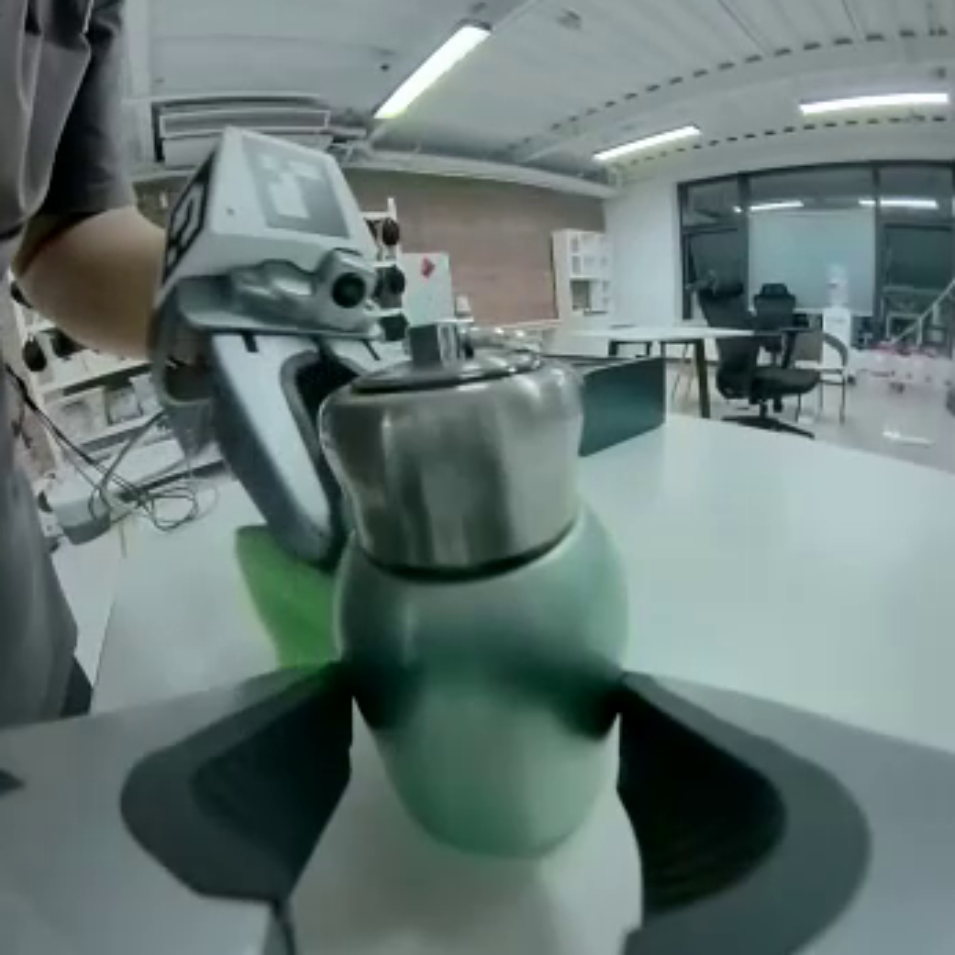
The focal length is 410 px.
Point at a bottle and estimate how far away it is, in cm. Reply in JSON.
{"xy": [477, 595], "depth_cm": 6.5}
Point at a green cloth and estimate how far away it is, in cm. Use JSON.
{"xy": [293, 595], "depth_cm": 14.6}
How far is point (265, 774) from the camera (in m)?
0.060
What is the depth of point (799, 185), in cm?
361.5
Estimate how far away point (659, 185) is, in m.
4.735
